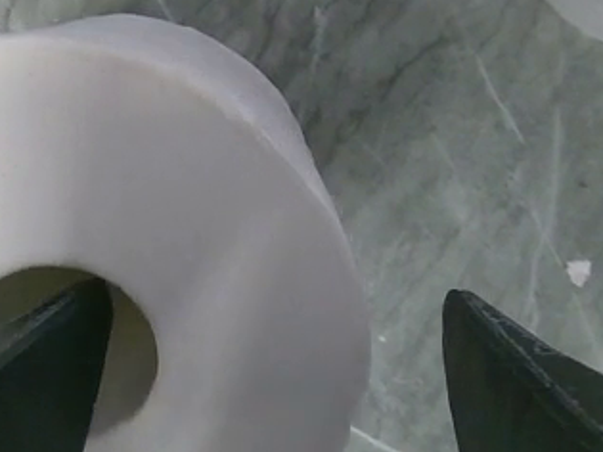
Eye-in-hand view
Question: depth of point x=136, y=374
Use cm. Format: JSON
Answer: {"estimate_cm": 14}

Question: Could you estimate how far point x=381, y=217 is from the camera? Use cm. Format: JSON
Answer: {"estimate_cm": 24}

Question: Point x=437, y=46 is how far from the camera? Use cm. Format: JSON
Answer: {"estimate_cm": 22}

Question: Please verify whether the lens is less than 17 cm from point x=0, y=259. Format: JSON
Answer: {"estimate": true}

